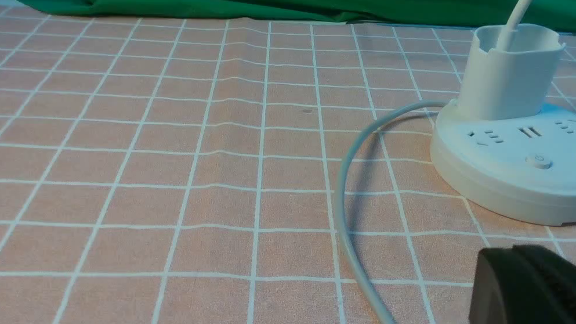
Which lies at the greater depth: the spot at (544,143) or the spot at (260,299)?

spot at (544,143)

Using depth, how far is the spot at (260,299) from the spot at (544,143)? Use inches. No need to be exact. Digits only.

9

For this image, determine the depth of the spot at (386,250). Use inches. No need to be exact. Digits only.

12

